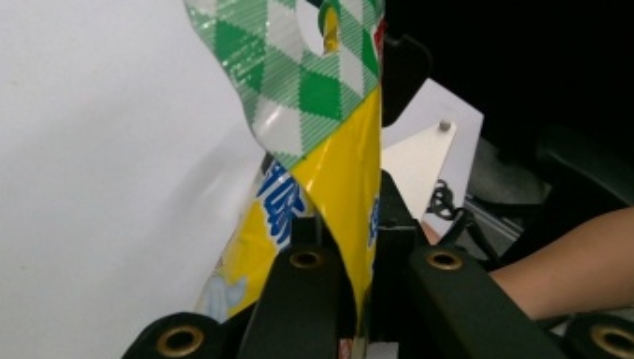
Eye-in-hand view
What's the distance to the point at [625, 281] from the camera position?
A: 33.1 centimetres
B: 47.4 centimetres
A

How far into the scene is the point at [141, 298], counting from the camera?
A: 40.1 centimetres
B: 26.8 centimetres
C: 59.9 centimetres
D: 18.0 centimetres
B

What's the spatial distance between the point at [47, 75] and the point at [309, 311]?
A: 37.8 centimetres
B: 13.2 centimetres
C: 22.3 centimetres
A

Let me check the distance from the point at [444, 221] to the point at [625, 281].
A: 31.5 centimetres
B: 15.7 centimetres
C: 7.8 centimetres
B

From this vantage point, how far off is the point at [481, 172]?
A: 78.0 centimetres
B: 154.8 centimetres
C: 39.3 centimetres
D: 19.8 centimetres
B

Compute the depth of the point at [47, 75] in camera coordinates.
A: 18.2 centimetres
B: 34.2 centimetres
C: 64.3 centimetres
B

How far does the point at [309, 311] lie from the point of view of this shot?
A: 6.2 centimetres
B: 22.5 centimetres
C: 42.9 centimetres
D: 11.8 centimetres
A

